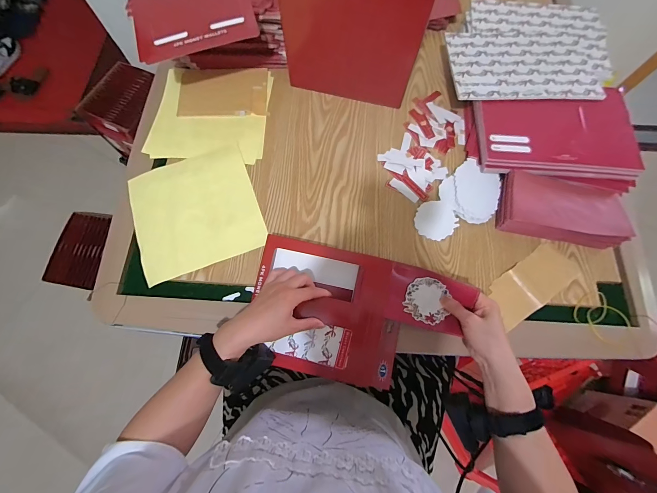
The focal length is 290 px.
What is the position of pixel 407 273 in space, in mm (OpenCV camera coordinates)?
(117, 40, 436)

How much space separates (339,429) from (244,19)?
0.63 meters

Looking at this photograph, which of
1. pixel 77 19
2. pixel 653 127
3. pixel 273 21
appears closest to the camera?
pixel 273 21

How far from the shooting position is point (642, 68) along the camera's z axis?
93.1cm

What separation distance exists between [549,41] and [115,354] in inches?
56.93

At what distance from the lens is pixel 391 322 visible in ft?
1.40

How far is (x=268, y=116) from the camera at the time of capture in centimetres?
55.6

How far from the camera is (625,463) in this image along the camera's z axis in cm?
48.3

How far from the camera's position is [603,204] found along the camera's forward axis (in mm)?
470

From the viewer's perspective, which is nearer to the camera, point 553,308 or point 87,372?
point 553,308

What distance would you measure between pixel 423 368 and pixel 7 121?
5.678 ft

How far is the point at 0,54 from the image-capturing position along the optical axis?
1.15 meters

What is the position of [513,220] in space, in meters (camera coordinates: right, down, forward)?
(0.289, -0.041, 0.456)

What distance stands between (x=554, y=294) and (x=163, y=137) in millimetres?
714

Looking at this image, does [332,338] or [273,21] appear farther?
[273,21]

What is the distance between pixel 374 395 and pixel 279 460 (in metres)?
0.33

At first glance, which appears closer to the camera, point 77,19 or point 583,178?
point 583,178

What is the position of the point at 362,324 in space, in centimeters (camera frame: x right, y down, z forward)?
(5.0, 11.5, 42.7)

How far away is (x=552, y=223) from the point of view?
45.6cm

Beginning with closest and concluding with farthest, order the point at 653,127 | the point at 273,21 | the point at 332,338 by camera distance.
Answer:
the point at 332,338
the point at 273,21
the point at 653,127

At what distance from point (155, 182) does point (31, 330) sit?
0.84m

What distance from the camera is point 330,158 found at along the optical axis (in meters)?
0.54

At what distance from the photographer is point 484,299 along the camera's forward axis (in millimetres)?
397
